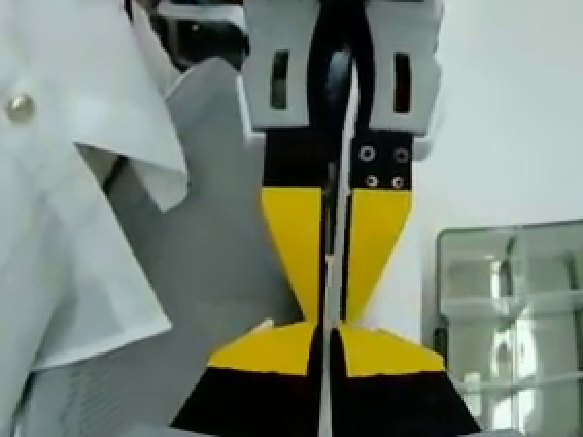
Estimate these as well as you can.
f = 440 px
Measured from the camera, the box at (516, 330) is 27.7 cm away.
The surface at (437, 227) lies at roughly 33.3 cm from the camera.
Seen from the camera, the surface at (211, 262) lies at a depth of 29.6 cm.
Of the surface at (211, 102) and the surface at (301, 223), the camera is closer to the surface at (301, 223).
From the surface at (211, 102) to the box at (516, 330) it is 26.9 cm.
